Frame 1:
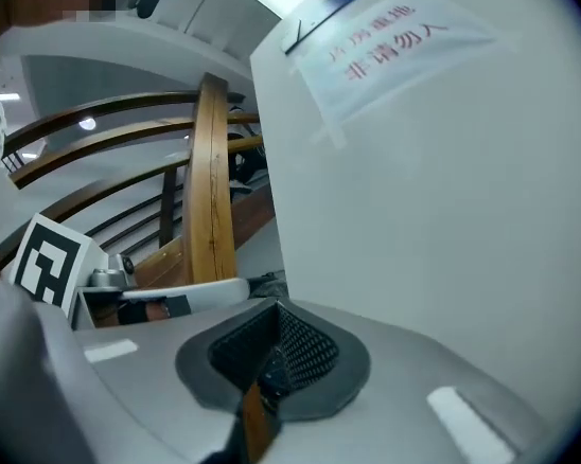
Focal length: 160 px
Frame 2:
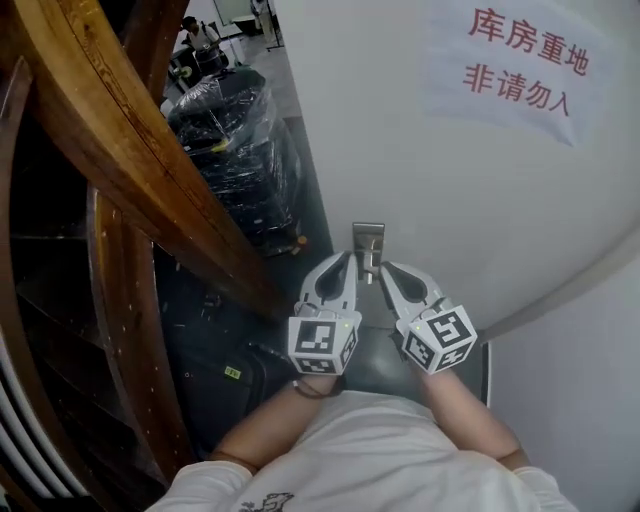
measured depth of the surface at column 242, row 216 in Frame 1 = 791 mm
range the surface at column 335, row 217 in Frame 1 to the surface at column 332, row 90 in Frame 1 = 216 mm
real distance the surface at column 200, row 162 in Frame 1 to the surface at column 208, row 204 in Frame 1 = 204 mm
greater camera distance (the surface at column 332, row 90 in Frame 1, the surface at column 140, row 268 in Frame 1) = the surface at column 140, row 268 in Frame 1
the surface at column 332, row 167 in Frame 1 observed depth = 217 mm
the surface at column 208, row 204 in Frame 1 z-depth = 535 mm
